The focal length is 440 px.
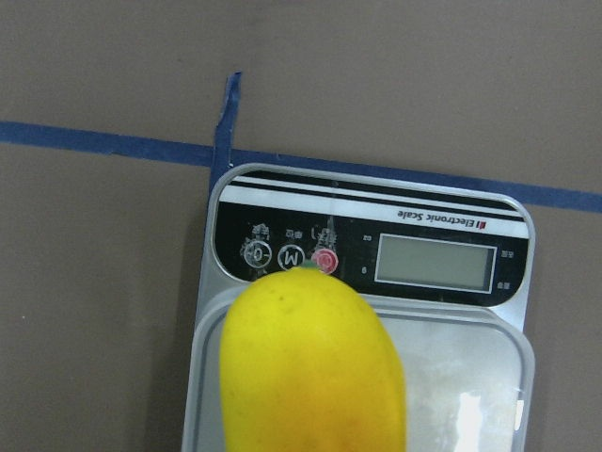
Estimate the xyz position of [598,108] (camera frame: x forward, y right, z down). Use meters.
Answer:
(0.219, 0.150, -0.060)

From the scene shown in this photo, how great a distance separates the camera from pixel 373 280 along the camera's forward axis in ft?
0.643

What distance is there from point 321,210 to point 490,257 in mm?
81

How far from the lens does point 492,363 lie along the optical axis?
200 mm

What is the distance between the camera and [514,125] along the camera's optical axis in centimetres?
21.6

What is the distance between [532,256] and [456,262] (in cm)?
3.8

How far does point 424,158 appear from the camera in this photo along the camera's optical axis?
0.697 feet

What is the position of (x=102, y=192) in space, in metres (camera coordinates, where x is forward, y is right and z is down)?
(0.203, -0.092, -0.016)

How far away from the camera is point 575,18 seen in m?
0.215

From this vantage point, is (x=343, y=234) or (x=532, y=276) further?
(x=532, y=276)

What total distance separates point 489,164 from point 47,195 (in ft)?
0.692

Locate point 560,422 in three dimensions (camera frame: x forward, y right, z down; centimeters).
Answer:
(22.5, 13.4, 10.1)

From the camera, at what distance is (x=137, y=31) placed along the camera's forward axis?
200mm

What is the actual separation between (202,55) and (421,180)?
120mm

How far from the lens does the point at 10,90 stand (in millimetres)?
197

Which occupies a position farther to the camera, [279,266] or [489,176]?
[489,176]

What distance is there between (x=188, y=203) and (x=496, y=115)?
156mm

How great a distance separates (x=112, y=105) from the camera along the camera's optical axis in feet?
0.659

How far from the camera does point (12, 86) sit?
19.7cm

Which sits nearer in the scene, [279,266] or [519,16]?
[279,266]

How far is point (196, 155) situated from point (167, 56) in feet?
0.154
